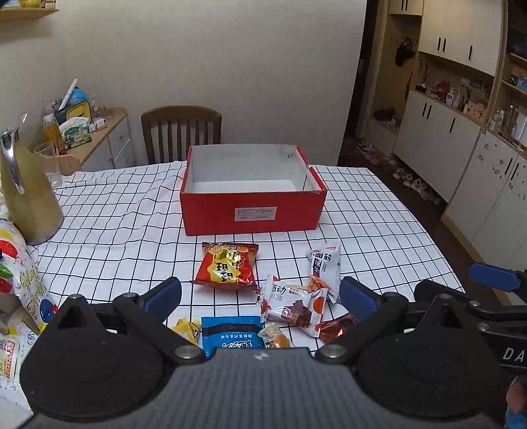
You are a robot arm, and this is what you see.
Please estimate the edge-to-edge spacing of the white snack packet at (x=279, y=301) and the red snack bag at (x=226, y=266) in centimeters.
1.1
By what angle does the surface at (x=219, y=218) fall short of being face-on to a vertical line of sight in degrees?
87
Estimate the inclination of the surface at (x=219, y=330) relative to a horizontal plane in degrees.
16
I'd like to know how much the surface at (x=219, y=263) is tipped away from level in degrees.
16
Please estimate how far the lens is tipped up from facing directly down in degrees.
50
